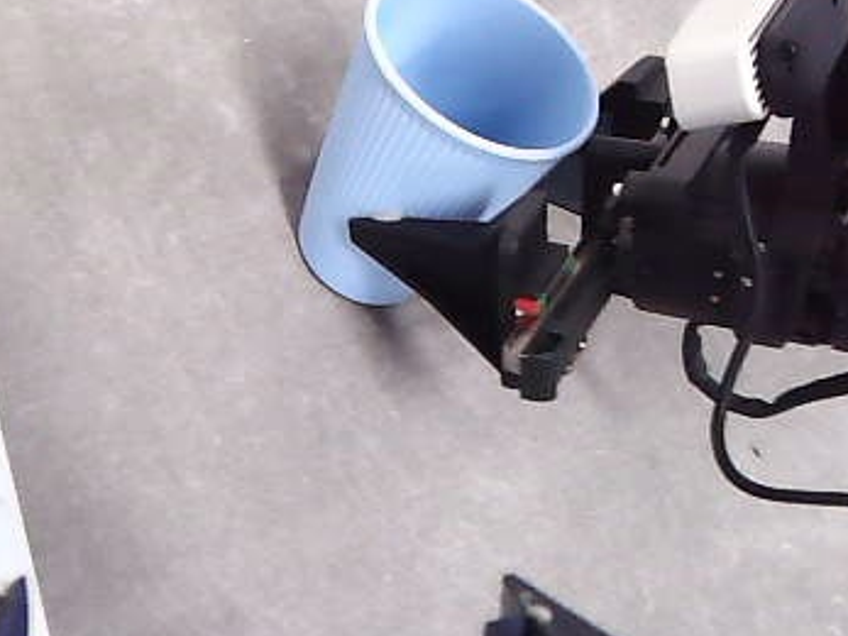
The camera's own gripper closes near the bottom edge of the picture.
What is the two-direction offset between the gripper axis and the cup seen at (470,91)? right 78mm, up 32mm
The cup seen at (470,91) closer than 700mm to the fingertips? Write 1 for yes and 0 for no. 1
